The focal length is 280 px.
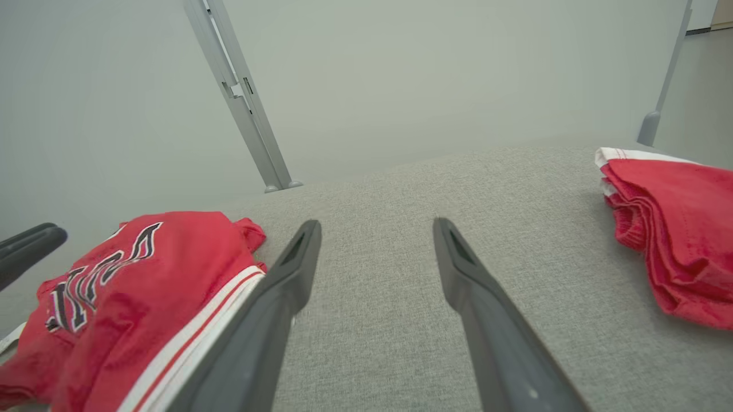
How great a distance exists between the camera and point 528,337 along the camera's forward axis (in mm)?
62

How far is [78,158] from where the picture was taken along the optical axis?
689mm

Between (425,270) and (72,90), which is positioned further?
(72,90)

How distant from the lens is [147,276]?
0.192m

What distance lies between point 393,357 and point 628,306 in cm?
15.7

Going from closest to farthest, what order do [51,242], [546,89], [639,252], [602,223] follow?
[51,242], [639,252], [602,223], [546,89]

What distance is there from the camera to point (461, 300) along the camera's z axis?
81 mm

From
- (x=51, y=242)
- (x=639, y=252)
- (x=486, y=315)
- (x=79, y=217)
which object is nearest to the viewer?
(x=486, y=315)

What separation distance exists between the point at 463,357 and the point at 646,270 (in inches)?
5.96

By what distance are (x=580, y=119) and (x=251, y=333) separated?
0.862 meters

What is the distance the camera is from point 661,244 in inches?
6.71

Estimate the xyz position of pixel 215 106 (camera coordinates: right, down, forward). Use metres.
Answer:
(-0.347, -0.227, 0.641)

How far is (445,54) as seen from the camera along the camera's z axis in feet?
1.964

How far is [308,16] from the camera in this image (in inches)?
21.84

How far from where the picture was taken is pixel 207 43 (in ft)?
1.882

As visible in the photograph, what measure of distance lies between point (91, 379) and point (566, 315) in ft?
0.975

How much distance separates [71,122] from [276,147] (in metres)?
0.492

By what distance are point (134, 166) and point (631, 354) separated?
948 millimetres

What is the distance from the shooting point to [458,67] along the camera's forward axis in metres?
0.613

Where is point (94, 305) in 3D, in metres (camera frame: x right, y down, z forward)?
(-0.200, 0.074, 0.198)

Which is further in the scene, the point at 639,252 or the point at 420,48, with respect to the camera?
the point at 420,48

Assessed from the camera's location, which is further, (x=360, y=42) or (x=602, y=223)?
(x=360, y=42)

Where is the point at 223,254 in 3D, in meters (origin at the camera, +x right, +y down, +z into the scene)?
(-0.117, 0.040, 0.230)
